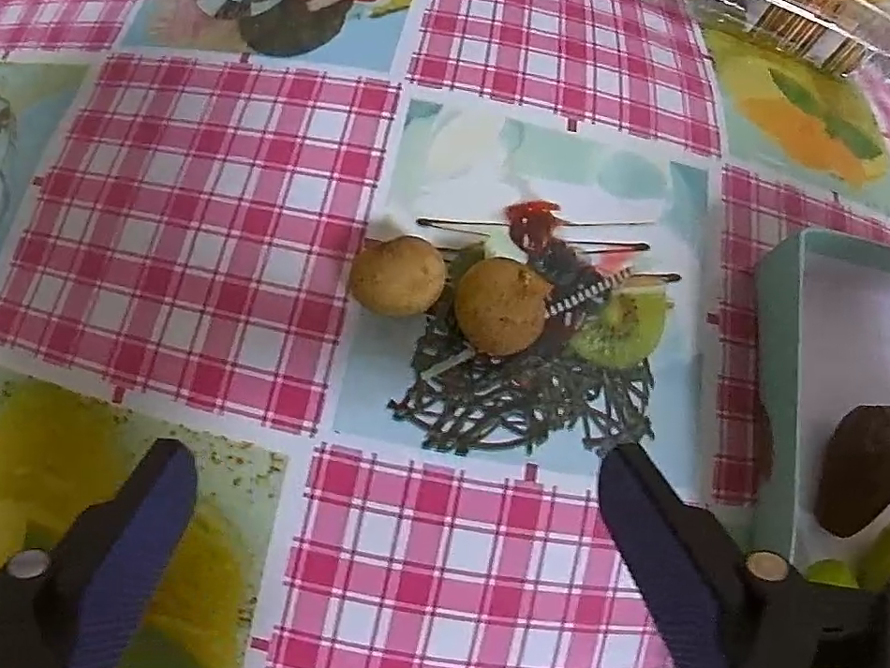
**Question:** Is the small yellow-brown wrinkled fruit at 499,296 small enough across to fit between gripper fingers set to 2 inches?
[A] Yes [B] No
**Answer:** A

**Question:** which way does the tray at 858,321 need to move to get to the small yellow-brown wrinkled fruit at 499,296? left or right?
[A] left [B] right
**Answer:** A

